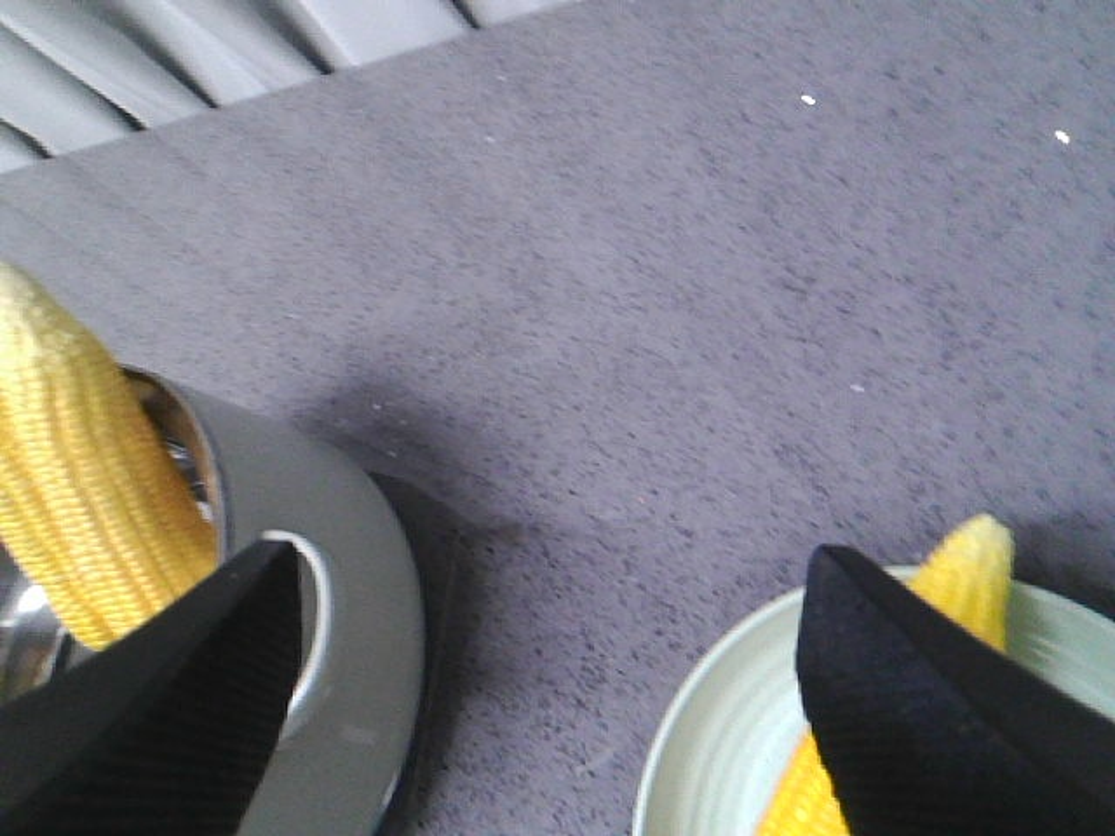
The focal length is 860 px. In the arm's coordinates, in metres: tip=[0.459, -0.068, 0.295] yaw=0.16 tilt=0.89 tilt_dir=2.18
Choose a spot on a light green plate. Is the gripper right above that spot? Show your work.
Light green plate: at (729, 732)
Spot straight below the gripper: (857, 712)
Error right in the image ≈ -0.043 m
Error up in the image ≈ -0.007 m
Image right, in the arm's axes = (cos(yaw), sin(yaw)) = (cos(0.16), sin(0.16)) = (0.987, 0.159)
Image up, in the arm's axes = (-sin(yaw), cos(yaw)) = (-0.159, 0.987)
Move = error right × image right + error up × image up = -0.043 × (0.987, 0.159) + (-0.007) × (-0.159, 0.987) = (-0.041, -0.014) m
Goal = tip + move = (0.459, -0.068) + (-0.041, -0.014) = (0.418, -0.082) m
Length of the move = √((-0.041)² + (-0.014)²) = 0.043 m
Lined up (within 0.02 m)? 0.043 ≥ 0.02, so no
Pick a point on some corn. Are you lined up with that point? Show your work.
Corn: at (101, 523)
Spot straight below the gripper: (857, 712)
Error right in the image ≈ -0.252 m
Error up in the image ≈ 0.065 m
Image right, in the arm's axes = (cos(yaw), sin(yaw)) = (cos(0.16), sin(0.16)) = (0.987, 0.159)
Image up, in the arm's axes = (-sin(yaw), cos(yaw)) = (-0.159, 0.987)
Move = error right × image right + error up × image up = -0.252 × (0.987, 0.159) + 0.065 × (-0.159, 0.987) = (-0.259, 0.024) m
Goal = tip + move = (0.459, -0.068) + (-0.259, 0.024) = (0.200, -0.044) m
Length of the move = √((-0.259)² + 0.024²) = 0.260 m
Lined up (within 0.02 m)? 0.260 ≥ 0.02, so no
